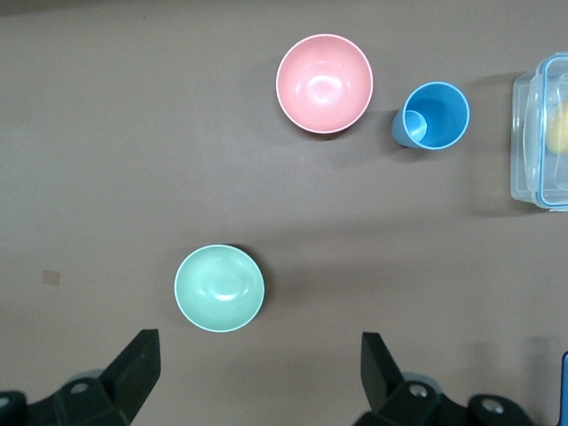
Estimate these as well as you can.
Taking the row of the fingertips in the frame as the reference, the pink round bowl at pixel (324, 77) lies above it.
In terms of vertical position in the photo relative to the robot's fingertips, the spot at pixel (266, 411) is further down.
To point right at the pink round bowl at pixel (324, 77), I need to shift 3 inches to the right and 9 inches up.
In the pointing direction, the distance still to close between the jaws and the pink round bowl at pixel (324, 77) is 15 inches.
